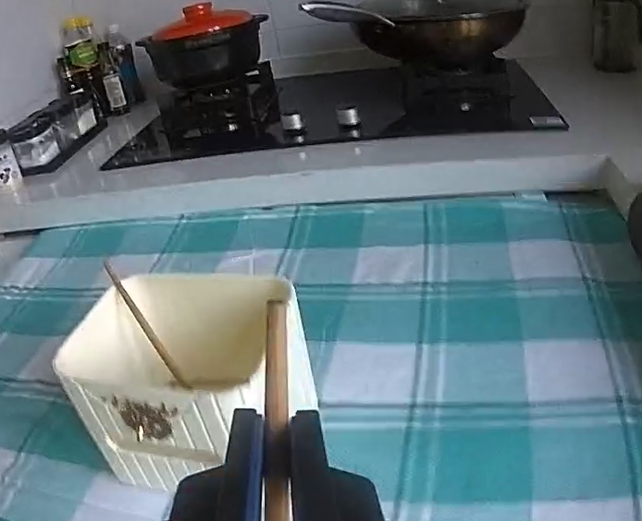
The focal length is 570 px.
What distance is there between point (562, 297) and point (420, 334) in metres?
0.157

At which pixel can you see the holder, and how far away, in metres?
[189, 366], 0.454 metres

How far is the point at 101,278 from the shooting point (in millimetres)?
719

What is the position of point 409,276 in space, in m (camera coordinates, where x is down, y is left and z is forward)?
(0.018, -0.097, 0.622)

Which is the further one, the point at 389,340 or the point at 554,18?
the point at 554,18

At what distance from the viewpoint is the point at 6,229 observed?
0.887m

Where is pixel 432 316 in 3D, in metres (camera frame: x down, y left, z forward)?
(0.055, -0.111, 0.558)

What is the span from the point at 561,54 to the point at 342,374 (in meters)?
1.002

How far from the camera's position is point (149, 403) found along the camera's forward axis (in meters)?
0.349

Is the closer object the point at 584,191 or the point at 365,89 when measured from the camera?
the point at 584,191

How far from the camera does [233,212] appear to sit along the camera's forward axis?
80.4 centimetres

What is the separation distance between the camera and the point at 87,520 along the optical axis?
39.7cm

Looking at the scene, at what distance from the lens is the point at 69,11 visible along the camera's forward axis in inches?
47.25

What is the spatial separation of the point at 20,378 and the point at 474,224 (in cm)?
56.4

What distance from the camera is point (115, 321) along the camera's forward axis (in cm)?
43.8

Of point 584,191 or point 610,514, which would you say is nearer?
point 610,514

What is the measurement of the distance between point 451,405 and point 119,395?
0.266 m

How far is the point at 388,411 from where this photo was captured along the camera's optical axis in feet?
1.516
